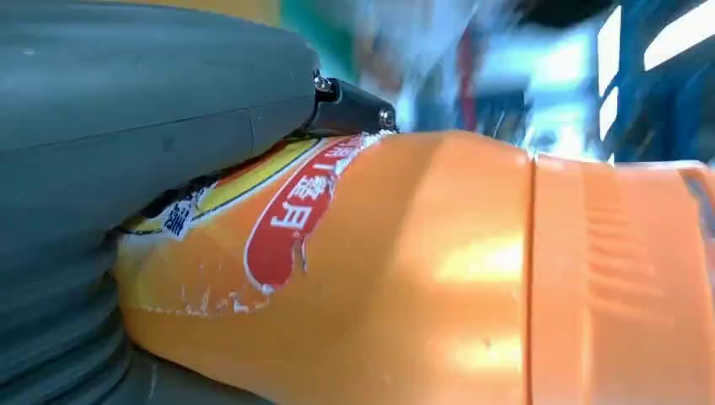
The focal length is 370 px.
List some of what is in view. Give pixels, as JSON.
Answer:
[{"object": "bottle", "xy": [439, 279]}]

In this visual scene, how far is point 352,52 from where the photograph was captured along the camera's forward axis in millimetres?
759

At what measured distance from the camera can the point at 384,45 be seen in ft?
2.65

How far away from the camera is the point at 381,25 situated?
0.76 meters
